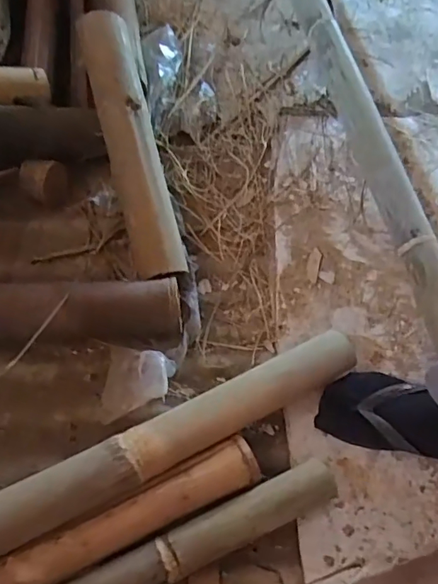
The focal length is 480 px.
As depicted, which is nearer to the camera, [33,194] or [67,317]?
[67,317]

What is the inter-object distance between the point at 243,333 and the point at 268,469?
197mm

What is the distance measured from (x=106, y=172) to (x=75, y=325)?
0.879 ft

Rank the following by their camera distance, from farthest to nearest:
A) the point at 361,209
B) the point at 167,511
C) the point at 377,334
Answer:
1. the point at 361,209
2. the point at 377,334
3. the point at 167,511

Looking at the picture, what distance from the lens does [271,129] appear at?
0.861 metres

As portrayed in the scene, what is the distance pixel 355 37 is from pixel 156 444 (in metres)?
0.916

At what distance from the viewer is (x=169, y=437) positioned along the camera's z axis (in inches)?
21.07

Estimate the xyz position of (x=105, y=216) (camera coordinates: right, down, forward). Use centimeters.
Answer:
(-18.0, -11.8, 76.8)

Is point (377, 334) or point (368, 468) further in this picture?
point (377, 334)

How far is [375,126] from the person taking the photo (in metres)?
0.792

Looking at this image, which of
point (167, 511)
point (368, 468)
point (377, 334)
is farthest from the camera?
point (377, 334)

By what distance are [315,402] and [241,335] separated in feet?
0.481

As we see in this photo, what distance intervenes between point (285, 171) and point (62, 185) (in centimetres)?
36.7

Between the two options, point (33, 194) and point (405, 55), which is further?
point (405, 55)

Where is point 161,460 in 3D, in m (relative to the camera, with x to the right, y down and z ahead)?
(-0.065, 0.188, 0.521)

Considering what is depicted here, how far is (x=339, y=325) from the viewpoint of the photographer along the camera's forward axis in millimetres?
713

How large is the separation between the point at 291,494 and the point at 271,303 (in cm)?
28.0

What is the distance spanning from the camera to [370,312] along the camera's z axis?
28.63 inches

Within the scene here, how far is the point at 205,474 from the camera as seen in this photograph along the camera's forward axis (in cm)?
53.8

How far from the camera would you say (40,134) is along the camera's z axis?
73.3cm

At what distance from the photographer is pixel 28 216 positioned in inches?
30.74

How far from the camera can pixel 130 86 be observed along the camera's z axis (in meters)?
0.718

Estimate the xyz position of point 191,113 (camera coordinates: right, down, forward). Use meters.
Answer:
(-0.047, -0.306, 0.848)
